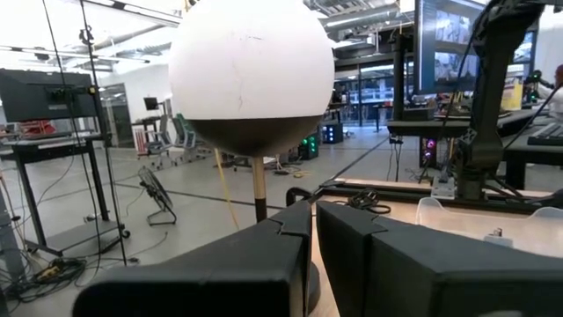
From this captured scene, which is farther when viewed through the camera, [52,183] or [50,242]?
[52,183]

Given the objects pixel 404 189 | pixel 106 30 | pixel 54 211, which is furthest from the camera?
pixel 106 30

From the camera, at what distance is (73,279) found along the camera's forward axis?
6.609ft

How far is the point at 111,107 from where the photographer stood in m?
5.037

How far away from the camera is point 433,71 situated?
1.188 meters

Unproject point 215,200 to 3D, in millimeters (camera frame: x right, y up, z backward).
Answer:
(-811, -454, -3361)

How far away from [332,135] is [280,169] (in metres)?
1.491

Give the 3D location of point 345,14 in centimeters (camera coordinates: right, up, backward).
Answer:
(105.2, 252.3, -485.6)

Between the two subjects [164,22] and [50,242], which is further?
[164,22]

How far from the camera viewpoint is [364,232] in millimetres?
69

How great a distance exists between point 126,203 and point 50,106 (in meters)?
1.556

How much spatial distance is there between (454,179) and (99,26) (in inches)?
221.58

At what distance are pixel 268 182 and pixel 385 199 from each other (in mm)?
2867

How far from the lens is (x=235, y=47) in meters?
0.262

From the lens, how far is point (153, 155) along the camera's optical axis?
17.670 feet

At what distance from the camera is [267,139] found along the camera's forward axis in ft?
1.024

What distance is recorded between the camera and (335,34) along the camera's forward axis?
512.9 cm

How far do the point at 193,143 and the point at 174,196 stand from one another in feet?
6.528

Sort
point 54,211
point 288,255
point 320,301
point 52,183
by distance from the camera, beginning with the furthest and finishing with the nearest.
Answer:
point 52,183
point 54,211
point 320,301
point 288,255

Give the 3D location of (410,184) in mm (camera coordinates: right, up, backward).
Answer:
(361, -65, -811)

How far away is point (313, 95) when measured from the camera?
11.94 inches

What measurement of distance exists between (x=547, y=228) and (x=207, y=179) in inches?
161.24

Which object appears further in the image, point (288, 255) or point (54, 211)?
point (54, 211)
